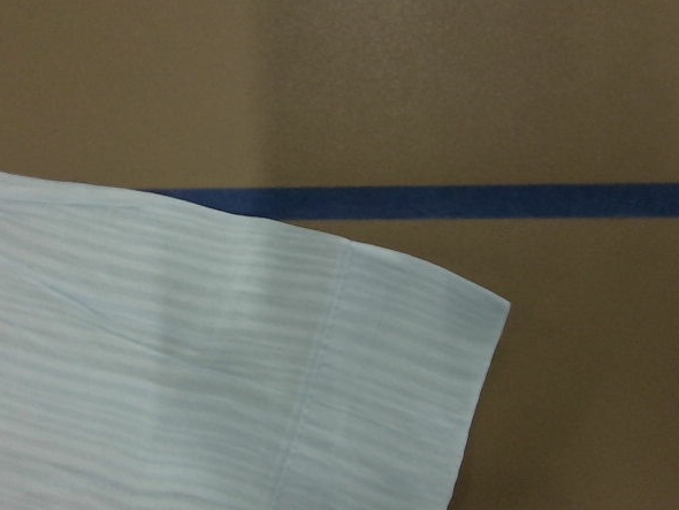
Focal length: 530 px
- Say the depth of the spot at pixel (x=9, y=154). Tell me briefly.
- Roughly 172mm.
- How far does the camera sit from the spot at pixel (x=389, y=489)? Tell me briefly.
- 156mm from the camera.
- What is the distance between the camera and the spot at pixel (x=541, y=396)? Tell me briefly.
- That's 155mm.
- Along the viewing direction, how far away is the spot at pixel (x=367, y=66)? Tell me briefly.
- Close to 162mm.
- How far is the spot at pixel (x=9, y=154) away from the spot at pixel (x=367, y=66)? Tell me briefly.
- 118mm or so.
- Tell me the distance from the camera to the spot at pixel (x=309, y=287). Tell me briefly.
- It's about 162mm away.
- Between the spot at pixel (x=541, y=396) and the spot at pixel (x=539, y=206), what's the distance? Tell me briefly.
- Around 56mm.
